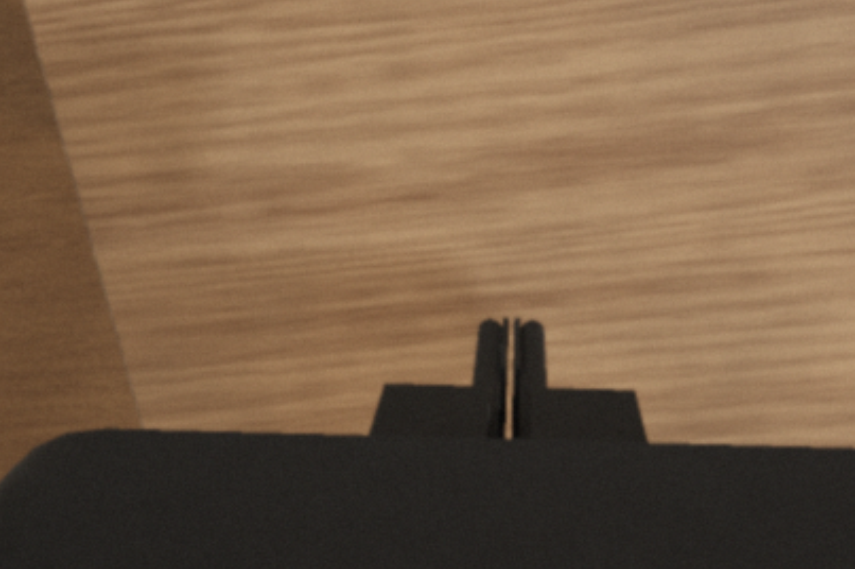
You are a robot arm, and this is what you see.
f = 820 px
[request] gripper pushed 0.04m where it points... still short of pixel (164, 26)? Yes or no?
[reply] Yes.
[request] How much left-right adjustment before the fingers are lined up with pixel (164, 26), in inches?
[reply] 3.2in to the left, roughly.
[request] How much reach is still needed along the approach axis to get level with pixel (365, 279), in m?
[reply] 0.070m along the approach axis.
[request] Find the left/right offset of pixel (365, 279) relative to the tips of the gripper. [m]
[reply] From here, 0.038m to the left.
